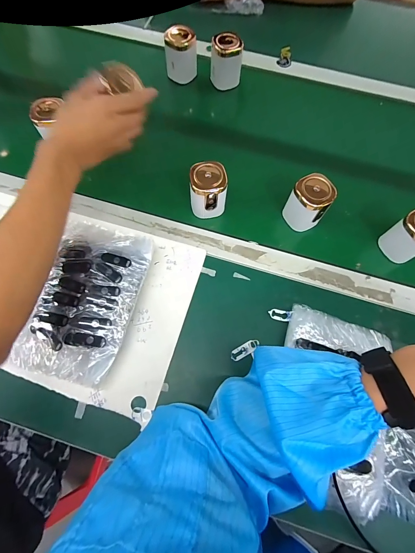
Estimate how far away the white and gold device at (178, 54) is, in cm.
56.1
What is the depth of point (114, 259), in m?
0.387
